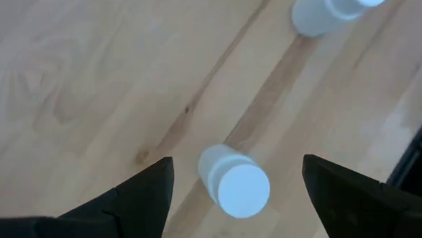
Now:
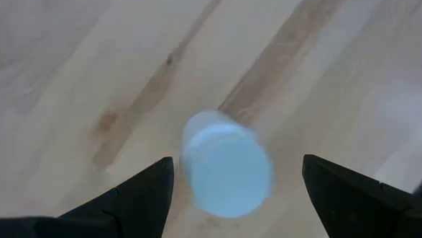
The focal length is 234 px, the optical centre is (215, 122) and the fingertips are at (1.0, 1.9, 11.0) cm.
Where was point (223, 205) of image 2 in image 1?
[235, 209]
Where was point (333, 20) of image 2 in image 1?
[302, 74]
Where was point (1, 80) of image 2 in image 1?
[63, 130]
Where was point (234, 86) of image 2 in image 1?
[234, 126]
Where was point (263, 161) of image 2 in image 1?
[262, 177]
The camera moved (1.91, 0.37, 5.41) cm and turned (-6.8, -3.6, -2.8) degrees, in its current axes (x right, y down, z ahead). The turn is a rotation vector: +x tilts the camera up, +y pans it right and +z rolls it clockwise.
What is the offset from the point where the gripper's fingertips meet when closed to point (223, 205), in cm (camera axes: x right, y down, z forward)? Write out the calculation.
In image 1: (235, 209)
Lens distortion: small
Corrected for the turn = (235, 209) rotated by (6.8, 3.6, 2.8) degrees = (245, 180)
Parallax in y = 180 − 205 = -25 px
Pixels from centre = 180 − 122 = 58 px
Depth = (focal length × move down − pixels from centre × move ahead) / parallax = (234 × 0.37 − 58 × 5.41) / (-25) = (86.58 − 313.78) / (-25) = -227.2 / (-25) = 9.1 cm
Right of the camera = (x − centre x) × depth / focal length = (223 − 215) × 9.1 / 234 = 0.3 cm
Down from the camera = (y − centre y) × depth / focal length = (205 − 122) × 9.1 / 234 = 3.2 cm
Offset = (right, down, depth) − fingertips = (0.3, 3.2, 9.1) − (1.0, 1.9, 11.0) = (-0.7, 1.3, -1.9) cm
Would the fingertips close on that exact spot? yes
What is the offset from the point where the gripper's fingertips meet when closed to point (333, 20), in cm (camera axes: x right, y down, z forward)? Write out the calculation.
In image 1: (302, 74)
Lens distortion: small, but the shift is too small to rely on once the turn is undone
Depth ≈ 16.9 cm
Right of the camera = (x − centre x) × depth / focal length = (333 − 215) × 16.9 / 234 = 8.5 cm
Down from the camera = (y − centre y) × depth / focal length = (20 − 122) × 16.9 / 234 = -7.4 cm
Offset = (right, down, depth) − fingertips = (8.5, -7.4, 16.9) − (1.0, 1.9, 11.0) = (7.5, -9.3, 5.9) cm
Would the fingertips close on that exact spot? no
